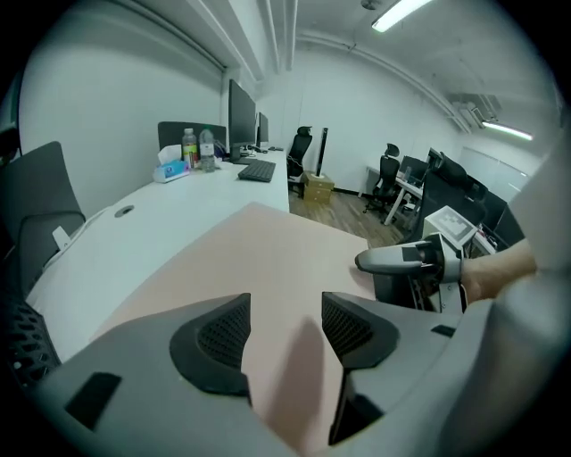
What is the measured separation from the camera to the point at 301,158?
2043mm

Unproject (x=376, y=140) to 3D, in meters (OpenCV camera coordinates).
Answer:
(1.871, -1.838, 2.221)

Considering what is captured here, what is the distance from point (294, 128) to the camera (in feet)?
7.186

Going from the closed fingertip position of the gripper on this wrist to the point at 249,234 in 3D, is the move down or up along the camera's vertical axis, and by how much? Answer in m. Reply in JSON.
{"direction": "up", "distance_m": 0.044}

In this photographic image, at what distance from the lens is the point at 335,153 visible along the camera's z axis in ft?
7.994

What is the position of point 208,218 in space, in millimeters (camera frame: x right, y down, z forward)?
(-180, -22, 280)

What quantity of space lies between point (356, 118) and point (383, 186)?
58.04 inches

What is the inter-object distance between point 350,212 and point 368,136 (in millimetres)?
1713

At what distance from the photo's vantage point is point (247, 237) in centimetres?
18.4

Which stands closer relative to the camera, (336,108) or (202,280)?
(202,280)

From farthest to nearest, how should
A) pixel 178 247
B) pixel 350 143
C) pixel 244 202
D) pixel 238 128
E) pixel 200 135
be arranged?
pixel 350 143, pixel 238 128, pixel 200 135, pixel 244 202, pixel 178 247

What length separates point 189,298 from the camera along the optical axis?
100 millimetres

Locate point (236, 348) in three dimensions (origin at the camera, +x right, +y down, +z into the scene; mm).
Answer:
(-32, 77, 66)

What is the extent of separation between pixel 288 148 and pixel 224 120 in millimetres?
1408

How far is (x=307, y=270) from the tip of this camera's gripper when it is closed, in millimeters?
49

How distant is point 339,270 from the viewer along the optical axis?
0.161m

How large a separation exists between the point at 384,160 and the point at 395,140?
1.293 m

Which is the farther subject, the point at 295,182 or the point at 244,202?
the point at 295,182

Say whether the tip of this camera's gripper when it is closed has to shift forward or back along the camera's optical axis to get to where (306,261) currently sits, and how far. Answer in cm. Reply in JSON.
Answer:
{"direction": "forward", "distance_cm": 5.6}

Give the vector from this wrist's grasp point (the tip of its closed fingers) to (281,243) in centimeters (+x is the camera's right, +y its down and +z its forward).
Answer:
(-1.6, -3.2, 7.7)

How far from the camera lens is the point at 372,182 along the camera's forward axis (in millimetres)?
2743

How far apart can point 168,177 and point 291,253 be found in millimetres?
585

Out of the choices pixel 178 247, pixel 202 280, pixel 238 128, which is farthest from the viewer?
pixel 238 128

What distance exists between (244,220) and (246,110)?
2.786 feet

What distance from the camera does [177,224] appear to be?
24.5 centimetres

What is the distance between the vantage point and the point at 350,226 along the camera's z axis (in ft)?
6.055

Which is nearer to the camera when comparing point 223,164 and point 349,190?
point 223,164
